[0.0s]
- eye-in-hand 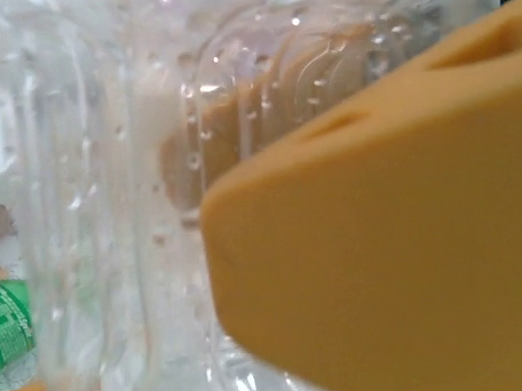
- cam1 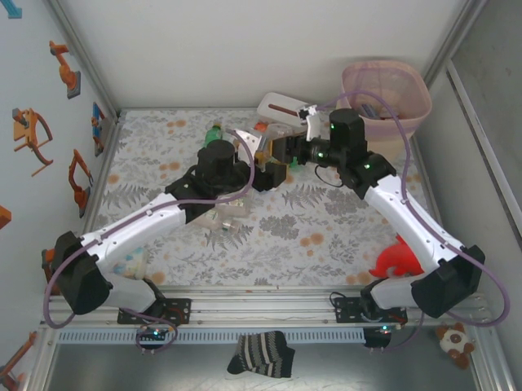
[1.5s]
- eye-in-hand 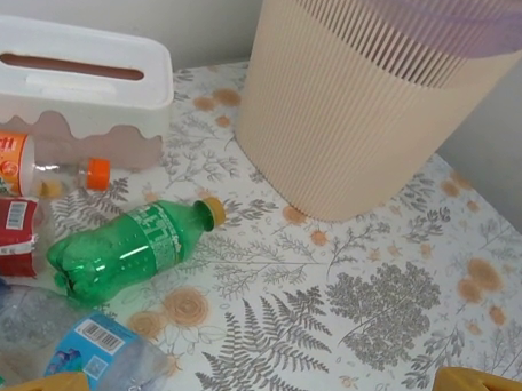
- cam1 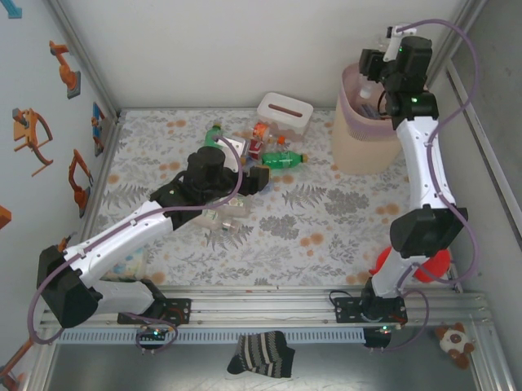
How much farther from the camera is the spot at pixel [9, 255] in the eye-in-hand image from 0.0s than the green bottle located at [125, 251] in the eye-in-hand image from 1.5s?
72 mm

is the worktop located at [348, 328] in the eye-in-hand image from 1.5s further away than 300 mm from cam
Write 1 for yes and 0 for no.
1

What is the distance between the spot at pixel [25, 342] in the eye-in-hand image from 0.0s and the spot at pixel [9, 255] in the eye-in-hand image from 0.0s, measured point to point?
roughly 128 mm

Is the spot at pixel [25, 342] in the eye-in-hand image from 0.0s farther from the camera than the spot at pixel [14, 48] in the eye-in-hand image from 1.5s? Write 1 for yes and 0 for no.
0

